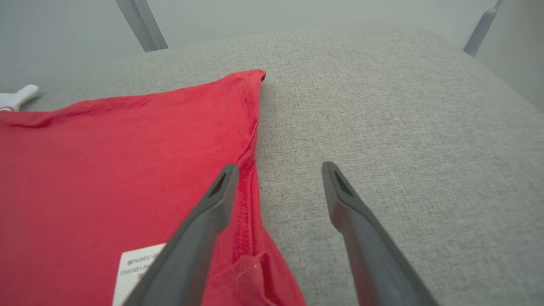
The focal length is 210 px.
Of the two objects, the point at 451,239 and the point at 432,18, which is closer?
the point at 451,239

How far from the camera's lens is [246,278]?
99 mm

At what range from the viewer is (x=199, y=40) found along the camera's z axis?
58.5 centimetres

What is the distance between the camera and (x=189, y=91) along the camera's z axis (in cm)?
20.3

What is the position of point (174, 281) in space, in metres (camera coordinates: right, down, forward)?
(-0.026, 0.034, 0.054)

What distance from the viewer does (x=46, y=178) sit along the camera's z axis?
0.512ft

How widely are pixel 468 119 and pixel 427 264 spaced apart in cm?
13.1

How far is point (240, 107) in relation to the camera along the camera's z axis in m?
0.175

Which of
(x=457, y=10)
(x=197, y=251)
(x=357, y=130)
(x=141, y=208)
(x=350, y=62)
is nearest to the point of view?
(x=197, y=251)

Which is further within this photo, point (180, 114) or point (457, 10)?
point (457, 10)

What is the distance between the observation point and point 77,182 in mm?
150

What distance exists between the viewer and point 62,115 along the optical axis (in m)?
0.194

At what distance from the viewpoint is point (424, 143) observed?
152 millimetres

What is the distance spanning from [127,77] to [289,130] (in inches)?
8.45

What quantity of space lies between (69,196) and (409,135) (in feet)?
0.833

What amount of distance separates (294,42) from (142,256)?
0.273 metres

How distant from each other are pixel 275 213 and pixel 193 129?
0.098 metres

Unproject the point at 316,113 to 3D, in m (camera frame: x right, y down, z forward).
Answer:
(0.038, -0.033, 0.178)

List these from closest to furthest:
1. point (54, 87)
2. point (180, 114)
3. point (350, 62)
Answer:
point (180, 114) → point (350, 62) → point (54, 87)

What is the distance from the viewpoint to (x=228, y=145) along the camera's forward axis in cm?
15.7

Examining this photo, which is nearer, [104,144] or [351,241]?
[351,241]

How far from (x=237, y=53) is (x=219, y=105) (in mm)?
111

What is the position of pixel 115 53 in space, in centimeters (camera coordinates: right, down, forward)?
(-45.5, -28.8, 59.4)
